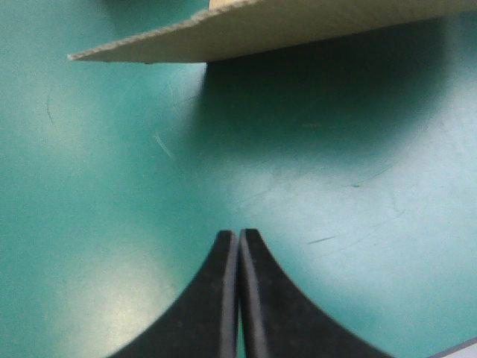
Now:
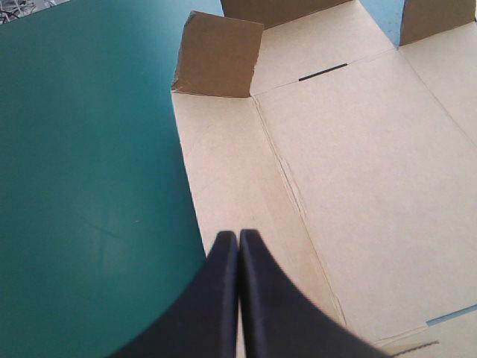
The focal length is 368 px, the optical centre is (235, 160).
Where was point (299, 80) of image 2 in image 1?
out of view
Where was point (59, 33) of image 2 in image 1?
out of view
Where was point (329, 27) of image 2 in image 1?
out of view
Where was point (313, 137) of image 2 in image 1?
out of view
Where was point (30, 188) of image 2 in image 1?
out of view
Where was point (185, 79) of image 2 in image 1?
out of view
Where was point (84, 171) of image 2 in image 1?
out of view
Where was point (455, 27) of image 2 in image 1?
out of view
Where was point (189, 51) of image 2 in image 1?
out of view
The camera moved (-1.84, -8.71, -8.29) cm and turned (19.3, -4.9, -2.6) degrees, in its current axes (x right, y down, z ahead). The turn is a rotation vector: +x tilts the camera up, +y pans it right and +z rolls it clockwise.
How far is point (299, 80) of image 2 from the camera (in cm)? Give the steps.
In image 1: out of view, so can't triangulate
Depth: about 41.8 cm
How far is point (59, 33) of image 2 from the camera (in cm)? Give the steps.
In image 1: out of view, so can't triangulate
Depth: about 53.8 cm
